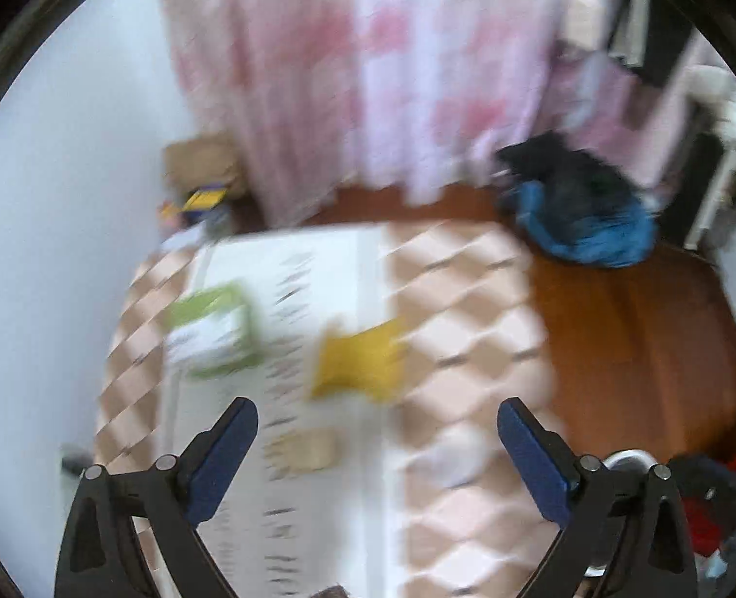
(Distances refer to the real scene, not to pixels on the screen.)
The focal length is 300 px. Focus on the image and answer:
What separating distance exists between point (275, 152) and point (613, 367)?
1189 mm

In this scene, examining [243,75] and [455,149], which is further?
[455,149]

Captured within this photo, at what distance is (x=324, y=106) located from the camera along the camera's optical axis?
2.395ft

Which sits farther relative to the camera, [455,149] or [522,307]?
[455,149]

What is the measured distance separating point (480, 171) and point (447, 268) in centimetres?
91.2

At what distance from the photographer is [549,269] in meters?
0.878

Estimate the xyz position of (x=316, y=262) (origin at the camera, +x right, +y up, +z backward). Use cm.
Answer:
(-6.3, 4.5, -36.3)

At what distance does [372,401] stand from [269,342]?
0.128 m

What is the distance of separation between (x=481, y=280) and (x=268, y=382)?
265mm

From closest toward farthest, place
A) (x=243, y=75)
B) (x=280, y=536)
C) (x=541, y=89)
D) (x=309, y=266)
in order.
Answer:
(x=280, y=536) → (x=309, y=266) → (x=243, y=75) → (x=541, y=89)

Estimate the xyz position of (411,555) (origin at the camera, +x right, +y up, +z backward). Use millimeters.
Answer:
(38, -227, -190)

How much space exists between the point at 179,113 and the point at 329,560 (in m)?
1.208

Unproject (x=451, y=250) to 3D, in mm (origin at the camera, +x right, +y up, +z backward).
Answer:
(105, 62, -362)

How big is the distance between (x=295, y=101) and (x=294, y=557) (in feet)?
2.942

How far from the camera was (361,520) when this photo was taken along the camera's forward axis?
211 mm

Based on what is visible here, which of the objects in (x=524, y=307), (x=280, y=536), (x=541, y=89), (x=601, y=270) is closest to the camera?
(x=280, y=536)

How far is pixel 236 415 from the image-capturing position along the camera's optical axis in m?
0.091

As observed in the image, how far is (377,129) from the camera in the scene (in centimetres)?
86.1

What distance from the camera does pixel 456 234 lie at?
37.5cm

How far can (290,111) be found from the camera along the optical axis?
2.167 feet

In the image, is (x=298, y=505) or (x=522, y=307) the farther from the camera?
(x=522, y=307)

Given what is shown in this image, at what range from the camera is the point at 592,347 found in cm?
72.3

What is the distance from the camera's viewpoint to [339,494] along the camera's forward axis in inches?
8.86
